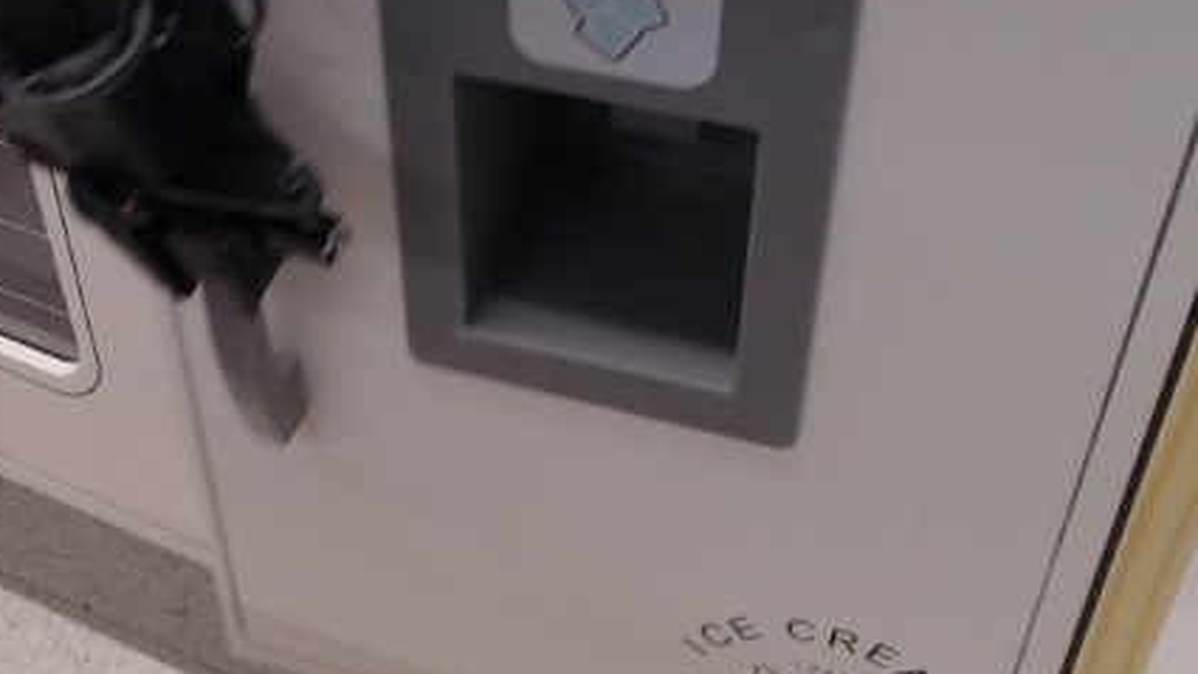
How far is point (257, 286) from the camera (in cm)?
47.0
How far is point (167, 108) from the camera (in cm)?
40.6
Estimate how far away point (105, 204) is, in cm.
44.1
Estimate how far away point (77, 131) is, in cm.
40.8
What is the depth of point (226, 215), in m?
0.43
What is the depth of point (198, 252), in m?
0.44
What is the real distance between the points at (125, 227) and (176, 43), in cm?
6.5
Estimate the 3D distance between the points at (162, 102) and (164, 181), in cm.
2.1
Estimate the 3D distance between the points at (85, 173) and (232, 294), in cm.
4.9
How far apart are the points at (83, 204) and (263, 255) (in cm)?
5.1
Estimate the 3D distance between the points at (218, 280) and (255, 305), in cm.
1.7
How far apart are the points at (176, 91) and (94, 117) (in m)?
0.02
